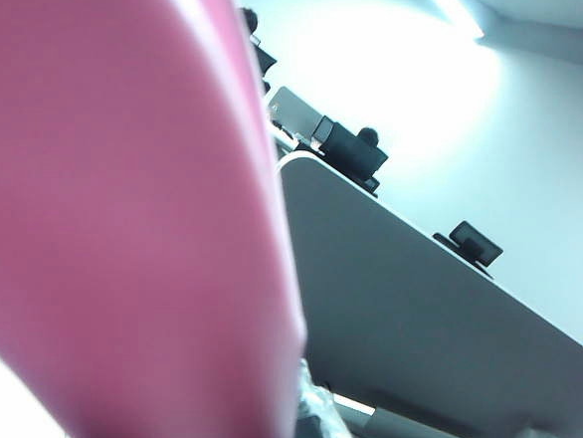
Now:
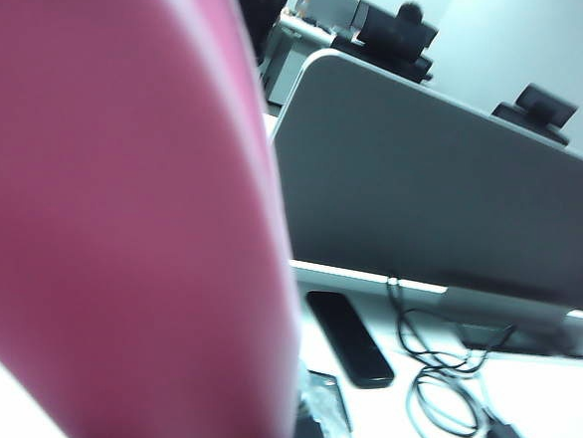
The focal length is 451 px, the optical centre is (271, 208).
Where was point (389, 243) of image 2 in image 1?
[327, 352]
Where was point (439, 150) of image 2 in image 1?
[388, 269]
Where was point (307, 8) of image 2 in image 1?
[276, 112]
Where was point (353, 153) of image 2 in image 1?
[309, 256]
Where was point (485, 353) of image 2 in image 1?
out of view
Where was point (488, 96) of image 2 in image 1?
[426, 224]
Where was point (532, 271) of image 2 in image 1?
[457, 404]
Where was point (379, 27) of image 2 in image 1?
[340, 142]
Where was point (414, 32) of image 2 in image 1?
[369, 154]
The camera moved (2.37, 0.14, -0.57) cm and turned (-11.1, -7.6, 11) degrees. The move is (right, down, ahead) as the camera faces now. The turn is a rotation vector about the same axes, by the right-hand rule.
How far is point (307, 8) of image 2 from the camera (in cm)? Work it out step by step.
Match in image 1: (276, 112)
Lens distortion: small
Without the rotation = (276, 112) rotated by (11.1, 7.6, -11) degrees = (310, 10)
Parallax in x = 310 - 307 = 3 px, too small to triangulate
Estimated depth ≈ 496.1 cm
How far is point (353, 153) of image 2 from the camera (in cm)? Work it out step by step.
Match in image 1: (309, 256)
Lens distortion: small
Without the rotation = (309, 256) rotated by (11.1, 7.6, -11) degrees = (370, 155)
Parallax in x = 370 - 353 = 17 px
Pixels from centre = 370 - 271 = 99 px
Depth = (focal length × move right - pixels from centre × move ahead) / parallax = (451 × 2.37 - 99 × (-0.57)) / 17 = (1068.87 - (-56.43)) / 17 = 1125.3 / 17 = 66.2 cm
